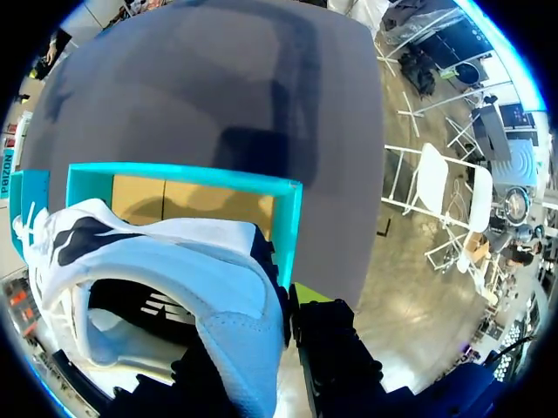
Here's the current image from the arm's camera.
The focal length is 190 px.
Q: Tell which is farther away: pixel 408,312 or pixel 188,261.
A: pixel 408,312
Q: I want to know how far pixel 401,266 is from the camera. [mm] Roughly is fine.
A: around 1341 mm
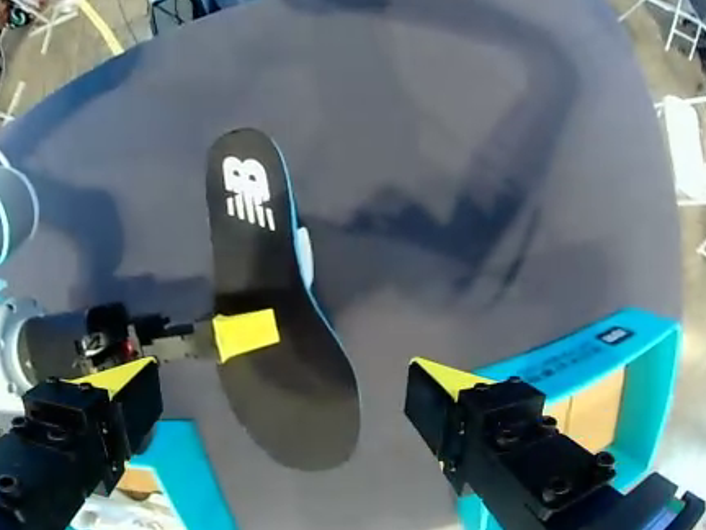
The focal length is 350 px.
Q: Tell which is farther away: pixel 38,169 or pixel 273,344.
A: pixel 38,169
Q: I want to know how far pixel 484,213 is from the camera. [mm] Roughly is fine.
A: around 461 mm
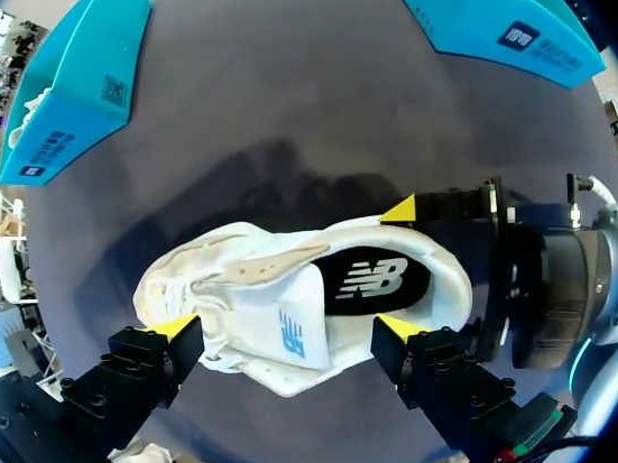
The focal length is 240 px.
Q: Tell which is farther away: pixel 164,326 or pixel 477,233.
A: pixel 477,233
Q: I want to know how far pixel 374,167 is from the camera. [mm] Roughly is fine.
A: around 211 mm
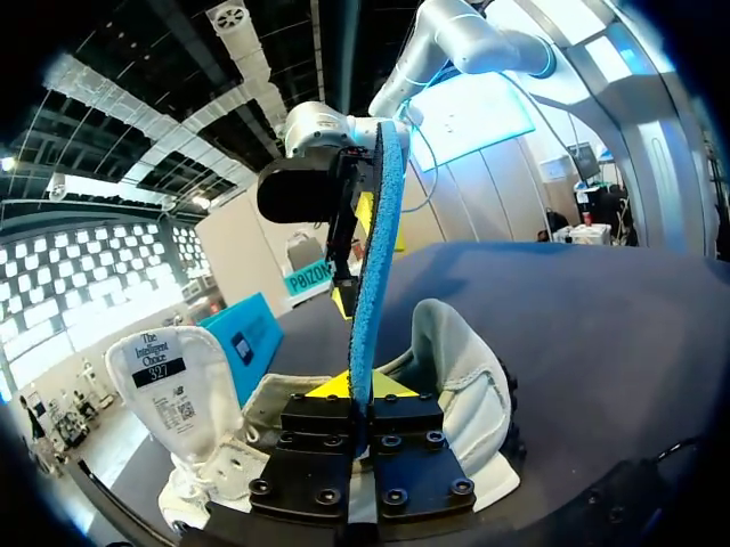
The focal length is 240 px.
Q: Tell which is farther away: pixel 159,269 or pixel 504,114.
A: pixel 159,269
Q: I want to know how far pixel 362,439 is from the camera. [mm] Roughly is fine.
A: around 82 mm
